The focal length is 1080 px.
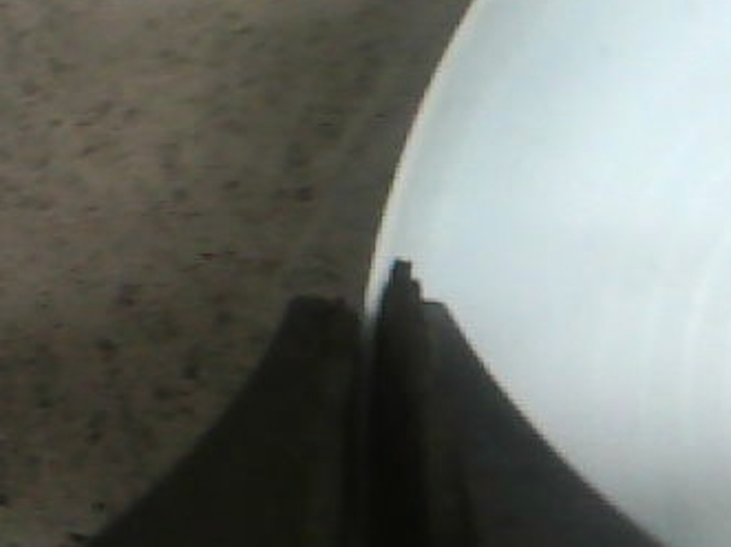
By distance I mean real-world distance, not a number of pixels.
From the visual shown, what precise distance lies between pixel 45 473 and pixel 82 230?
0.043 metres

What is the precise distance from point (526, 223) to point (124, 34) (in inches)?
3.78

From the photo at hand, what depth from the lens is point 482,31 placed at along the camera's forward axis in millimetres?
152

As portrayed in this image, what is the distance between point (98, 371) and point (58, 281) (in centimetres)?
1.8

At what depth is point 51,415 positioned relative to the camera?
19.7cm

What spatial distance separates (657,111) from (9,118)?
0.119 metres

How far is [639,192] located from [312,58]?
0.078 meters

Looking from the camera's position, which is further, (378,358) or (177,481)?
(378,358)

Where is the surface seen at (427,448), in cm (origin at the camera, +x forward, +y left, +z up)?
(8.9, -0.5, -1.4)

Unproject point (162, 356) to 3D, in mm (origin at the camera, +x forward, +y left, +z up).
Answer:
(201, 37, -15)

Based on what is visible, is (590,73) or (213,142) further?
(213,142)

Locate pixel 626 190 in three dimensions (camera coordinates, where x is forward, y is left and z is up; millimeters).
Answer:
(161, -39, 12)

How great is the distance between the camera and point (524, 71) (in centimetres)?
15.5

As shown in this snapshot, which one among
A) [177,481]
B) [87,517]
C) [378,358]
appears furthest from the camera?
[87,517]

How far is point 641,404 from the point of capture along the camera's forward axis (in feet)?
0.534

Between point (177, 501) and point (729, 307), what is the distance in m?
0.110

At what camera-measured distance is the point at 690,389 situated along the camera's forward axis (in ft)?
0.542

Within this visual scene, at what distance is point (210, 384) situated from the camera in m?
0.202

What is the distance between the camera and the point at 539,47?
0.155 metres

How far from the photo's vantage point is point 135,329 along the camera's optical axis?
0.659ft

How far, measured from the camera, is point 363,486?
0.371 ft

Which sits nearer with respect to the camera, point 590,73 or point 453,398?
point 453,398

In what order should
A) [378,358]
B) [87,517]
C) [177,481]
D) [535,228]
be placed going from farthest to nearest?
[87,517], [535,228], [378,358], [177,481]
